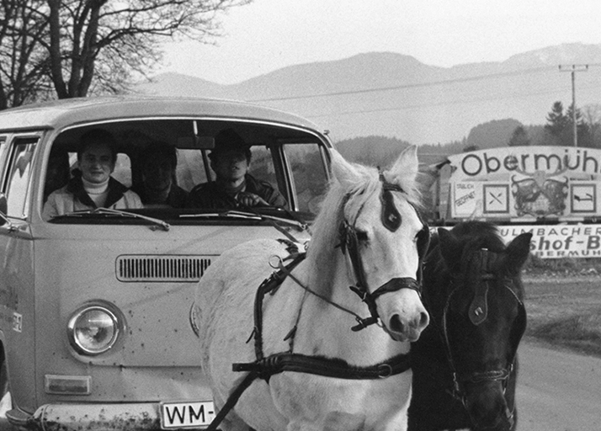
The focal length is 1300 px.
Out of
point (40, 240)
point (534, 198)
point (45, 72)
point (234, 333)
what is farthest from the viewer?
point (45, 72)

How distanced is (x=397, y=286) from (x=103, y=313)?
127 inches

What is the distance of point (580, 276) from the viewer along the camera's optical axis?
2735 cm

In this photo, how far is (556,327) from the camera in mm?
17451

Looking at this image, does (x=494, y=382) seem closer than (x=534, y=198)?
Yes

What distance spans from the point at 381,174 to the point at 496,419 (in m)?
1.12

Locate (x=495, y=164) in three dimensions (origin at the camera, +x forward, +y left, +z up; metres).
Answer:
(33.71, -5.01, 1.30)

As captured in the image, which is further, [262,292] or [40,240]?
[40,240]

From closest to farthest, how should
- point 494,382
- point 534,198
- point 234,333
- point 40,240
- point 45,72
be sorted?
1. point 494,382
2. point 234,333
3. point 40,240
4. point 534,198
5. point 45,72

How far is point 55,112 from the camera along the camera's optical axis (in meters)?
8.38

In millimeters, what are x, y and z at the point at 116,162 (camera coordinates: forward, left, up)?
(8492, 1197, 342)

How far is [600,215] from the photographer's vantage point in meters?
33.2

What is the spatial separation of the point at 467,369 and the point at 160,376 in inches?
114

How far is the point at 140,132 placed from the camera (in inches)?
328

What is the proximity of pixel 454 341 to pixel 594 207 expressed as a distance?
1142 inches

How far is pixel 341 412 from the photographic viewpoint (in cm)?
540

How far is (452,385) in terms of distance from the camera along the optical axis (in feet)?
18.7

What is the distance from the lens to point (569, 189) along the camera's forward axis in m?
33.4

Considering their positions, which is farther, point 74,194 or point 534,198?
point 534,198

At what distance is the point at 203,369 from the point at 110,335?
1077 mm

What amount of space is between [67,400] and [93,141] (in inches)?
64.0

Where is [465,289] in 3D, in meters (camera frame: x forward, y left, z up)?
(5.50, -0.70, -0.31)

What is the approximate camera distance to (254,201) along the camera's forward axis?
857 cm
